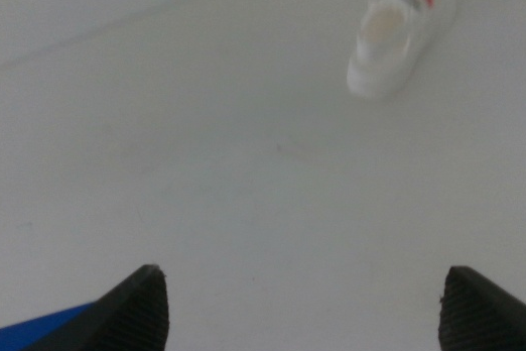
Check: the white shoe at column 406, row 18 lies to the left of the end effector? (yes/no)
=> No
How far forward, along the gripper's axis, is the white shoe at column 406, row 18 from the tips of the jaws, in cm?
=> 26.3 centimeters
